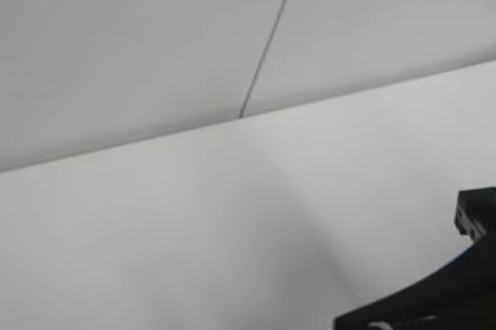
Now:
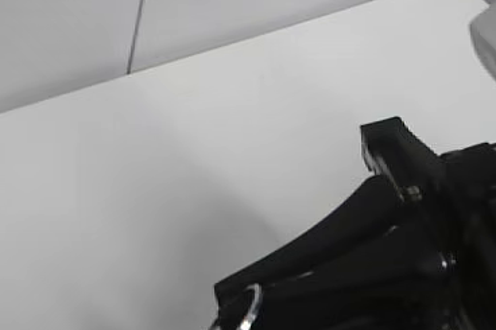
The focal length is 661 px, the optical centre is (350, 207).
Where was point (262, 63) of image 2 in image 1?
[359, 118]
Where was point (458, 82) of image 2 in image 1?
out of view
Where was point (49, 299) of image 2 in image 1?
[154, 312]
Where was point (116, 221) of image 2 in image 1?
[217, 249]
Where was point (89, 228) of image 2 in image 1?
[194, 252]
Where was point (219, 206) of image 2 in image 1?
[308, 246]
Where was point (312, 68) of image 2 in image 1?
[405, 126]
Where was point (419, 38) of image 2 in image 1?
out of view
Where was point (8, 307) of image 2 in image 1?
[119, 315]
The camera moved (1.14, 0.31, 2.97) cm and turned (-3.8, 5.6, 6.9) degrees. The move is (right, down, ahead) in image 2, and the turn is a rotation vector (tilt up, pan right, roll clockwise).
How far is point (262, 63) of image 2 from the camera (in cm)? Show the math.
In image 1: (359, 118)
Lens distortion: small
With the camera's turn undone = (359, 118) rotated by (3.8, -5.6, -6.9) degrees = (281, 76)
Parallax in x = 281 - 262 = 19 px
Pixels from centre = 281 - 350 = -69 px
Depth = (focal length * move right - pixels from centre * move ahead) / parallax = (661 * 1.14 - (-69) * 2.97) / 19 = (753.54 - (-204.93)) / 19 = 958.47 / 19 = 50.4 cm
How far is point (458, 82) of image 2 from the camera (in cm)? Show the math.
In image 1: out of view, so can't triangulate
Depth ≈ 59.6 cm
